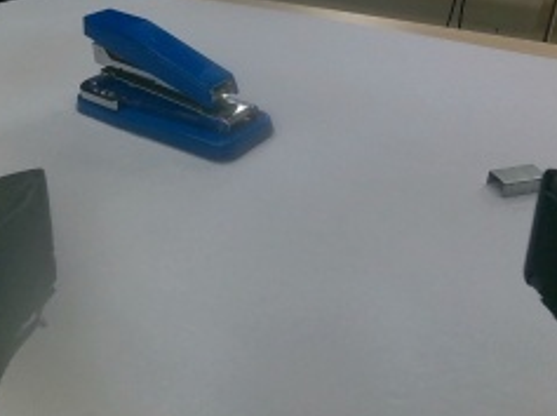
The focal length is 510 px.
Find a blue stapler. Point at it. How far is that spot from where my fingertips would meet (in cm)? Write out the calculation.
Where the fingertips would meet: at (281, 193), depth ≈ 11.2 cm
Blue stapler: at (160, 92), depth ≈ 30.3 cm
Ahead = object depth − fingertip depth = 30.3 − 11.2 = 19.1 cm
Right of the fingertips ≈ -5.6 cm
Down from the fingertips ≈ -4.6 cm
Straight-line distance = √(ahead² + right² + down²) = √(19.1² + (-5.6)² + (-4.6)²) = 20.4 cm
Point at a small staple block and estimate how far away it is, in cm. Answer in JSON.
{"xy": [513, 182], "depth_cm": 23.8}
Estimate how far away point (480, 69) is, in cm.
36.9
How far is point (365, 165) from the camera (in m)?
0.267
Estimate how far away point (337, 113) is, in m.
0.319
